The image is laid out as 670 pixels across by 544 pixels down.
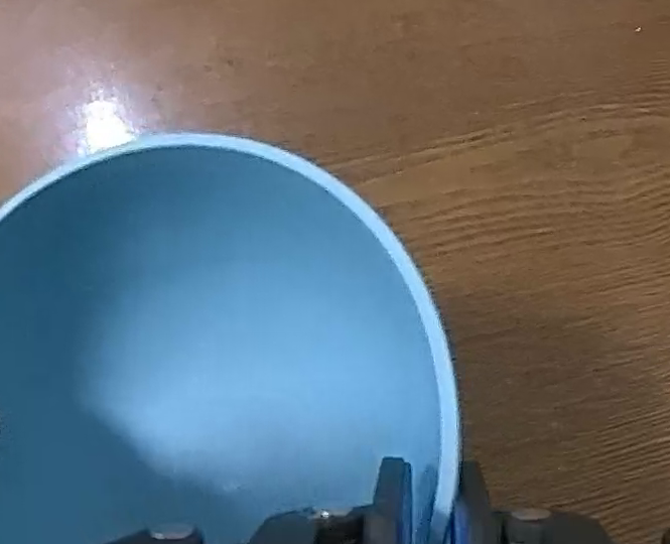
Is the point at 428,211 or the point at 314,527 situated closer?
the point at 314,527

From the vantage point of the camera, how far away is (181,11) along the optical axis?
1.414ft

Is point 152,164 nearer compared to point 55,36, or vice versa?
point 152,164

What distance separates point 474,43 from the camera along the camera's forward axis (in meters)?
0.37

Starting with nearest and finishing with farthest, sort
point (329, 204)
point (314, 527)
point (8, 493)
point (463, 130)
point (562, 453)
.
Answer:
point (314, 527) → point (329, 204) → point (8, 493) → point (562, 453) → point (463, 130)

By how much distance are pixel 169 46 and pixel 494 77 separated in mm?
188

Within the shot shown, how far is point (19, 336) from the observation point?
7.17 inches

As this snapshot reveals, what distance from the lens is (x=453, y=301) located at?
30.4 cm

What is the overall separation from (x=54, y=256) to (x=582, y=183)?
232 millimetres

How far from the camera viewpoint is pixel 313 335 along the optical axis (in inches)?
7.36

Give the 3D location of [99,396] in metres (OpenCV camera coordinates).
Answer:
(-0.066, 0.033, 0.197)

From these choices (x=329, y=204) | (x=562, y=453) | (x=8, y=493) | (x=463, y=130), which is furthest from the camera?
(x=463, y=130)

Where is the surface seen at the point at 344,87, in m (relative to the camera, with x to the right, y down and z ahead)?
(0.003, -0.094, 0.374)

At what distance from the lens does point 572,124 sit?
338 millimetres

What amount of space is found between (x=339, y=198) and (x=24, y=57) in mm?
379

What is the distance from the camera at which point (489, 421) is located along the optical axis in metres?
0.28

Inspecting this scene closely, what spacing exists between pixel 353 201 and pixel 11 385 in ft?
0.34

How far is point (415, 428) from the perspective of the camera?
155mm

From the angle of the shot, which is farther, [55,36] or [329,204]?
[55,36]

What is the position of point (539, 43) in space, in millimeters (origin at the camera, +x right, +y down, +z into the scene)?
(104, -120, 367)

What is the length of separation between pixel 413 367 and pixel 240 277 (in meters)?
0.06

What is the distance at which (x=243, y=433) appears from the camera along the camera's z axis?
197mm

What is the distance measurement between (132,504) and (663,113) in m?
0.29
